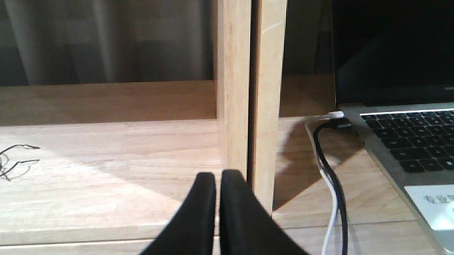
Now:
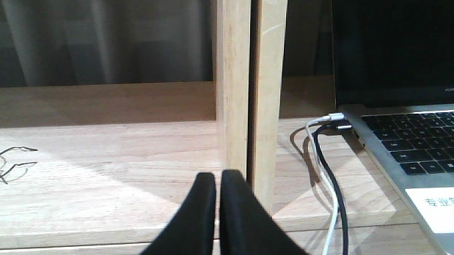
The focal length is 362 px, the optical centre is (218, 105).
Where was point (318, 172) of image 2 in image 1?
[318, 170]
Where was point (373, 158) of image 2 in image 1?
[373, 156]
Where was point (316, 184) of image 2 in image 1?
[316, 181]
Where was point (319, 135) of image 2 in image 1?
[319, 134]
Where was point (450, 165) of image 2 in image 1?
[449, 163]
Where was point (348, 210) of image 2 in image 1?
[348, 207]
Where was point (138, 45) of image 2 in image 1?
[139, 44]
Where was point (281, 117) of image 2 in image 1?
[281, 115]
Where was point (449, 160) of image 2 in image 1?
[448, 158]
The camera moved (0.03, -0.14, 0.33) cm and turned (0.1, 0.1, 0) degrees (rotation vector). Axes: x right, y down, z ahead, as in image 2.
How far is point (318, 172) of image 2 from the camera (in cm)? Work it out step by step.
Match in image 1: (318, 170)
Lens distortion: small
With the camera's turn undone = (318, 170) rotated by (-0.1, -0.1, 0) degrees = (317, 171)
Parallax in x = 317 - 318 = -1 px, too small to triangulate
Depth ≈ 36.3 cm
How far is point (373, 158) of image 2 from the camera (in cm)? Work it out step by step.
Match in image 1: (373, 156)
Lens distortion: small
With the camera's turn undone = (373, 156) rotated by (-0.1, -0.1, 0) degrees = (372, 157)
Parallax in x = 372 - 373 = -1 px, too small to triangulate
Depth ≈ 38.1 cm
